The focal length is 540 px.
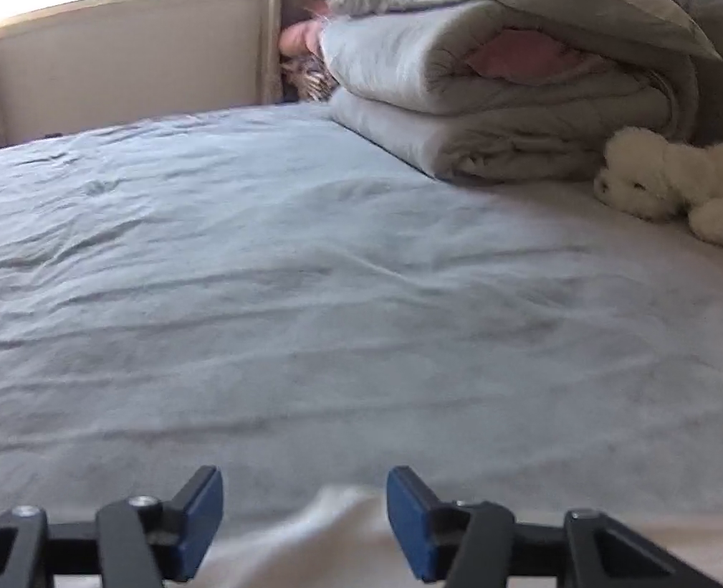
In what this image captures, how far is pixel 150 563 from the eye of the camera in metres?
0.070

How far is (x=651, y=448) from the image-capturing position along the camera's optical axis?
0.810 ft

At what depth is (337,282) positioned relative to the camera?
407mm

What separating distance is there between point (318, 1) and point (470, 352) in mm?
2179

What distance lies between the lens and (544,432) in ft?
0.858

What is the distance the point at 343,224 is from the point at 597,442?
33.7 cm

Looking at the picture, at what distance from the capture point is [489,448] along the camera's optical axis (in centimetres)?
25.0

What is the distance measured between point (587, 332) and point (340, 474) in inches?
8.43

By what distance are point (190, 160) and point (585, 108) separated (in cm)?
60.8

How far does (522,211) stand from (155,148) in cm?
68.3

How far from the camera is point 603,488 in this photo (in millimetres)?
223

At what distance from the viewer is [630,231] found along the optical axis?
530 mm

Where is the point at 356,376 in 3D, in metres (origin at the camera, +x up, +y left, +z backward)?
(-0.046, 0.003, -0.301)

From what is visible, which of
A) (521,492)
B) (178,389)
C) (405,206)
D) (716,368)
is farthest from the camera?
(405,206)

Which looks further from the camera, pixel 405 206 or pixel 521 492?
pixel 405 206

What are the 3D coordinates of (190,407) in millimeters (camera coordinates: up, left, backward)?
(-60, 91, -270)

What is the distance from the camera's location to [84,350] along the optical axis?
12.51 inches

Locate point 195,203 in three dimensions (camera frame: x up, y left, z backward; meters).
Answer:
(0.109, 0.192, -0.602)

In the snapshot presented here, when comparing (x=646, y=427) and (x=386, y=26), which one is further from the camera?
(x=386, y=26)

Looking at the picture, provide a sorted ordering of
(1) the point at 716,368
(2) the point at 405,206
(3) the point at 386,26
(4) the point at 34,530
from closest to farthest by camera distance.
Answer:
1. (4) the point at 34,530
2. (1) the point at 716,368
3. (2) the point at 405,206
4. (3) the point at 386,26

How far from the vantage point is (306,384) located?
0.294m

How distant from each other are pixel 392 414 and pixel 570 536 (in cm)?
19.2

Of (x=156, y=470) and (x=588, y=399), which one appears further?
(x=588, y=399)
